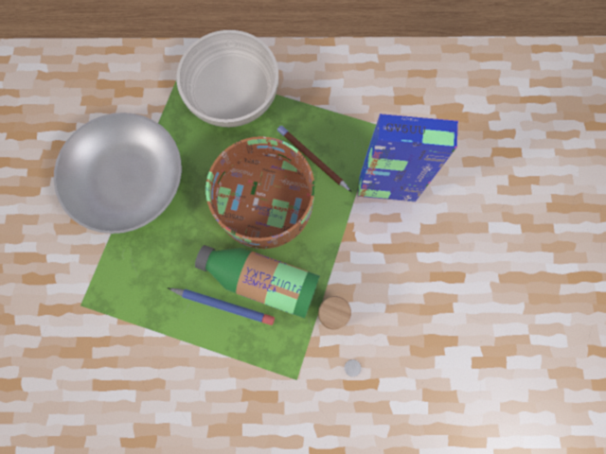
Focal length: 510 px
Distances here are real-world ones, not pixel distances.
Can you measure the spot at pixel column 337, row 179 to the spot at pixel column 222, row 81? About 211 mm
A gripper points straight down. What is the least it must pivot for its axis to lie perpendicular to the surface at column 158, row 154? About 30 degrees
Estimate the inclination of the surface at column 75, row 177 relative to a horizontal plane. About 37 degrees
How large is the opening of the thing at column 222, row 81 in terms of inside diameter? About 124 mm
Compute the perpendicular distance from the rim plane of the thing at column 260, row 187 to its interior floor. About 56 mm
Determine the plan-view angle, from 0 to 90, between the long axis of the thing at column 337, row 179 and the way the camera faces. About 45 degrees
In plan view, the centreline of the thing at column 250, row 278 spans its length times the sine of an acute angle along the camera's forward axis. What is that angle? About 20 degrees
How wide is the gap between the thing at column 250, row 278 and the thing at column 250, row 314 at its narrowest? About 15 mm
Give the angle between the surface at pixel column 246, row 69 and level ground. About 0 degrees
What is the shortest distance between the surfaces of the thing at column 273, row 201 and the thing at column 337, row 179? About 18 mm
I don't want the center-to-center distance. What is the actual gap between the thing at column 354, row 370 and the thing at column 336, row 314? About 39 mm
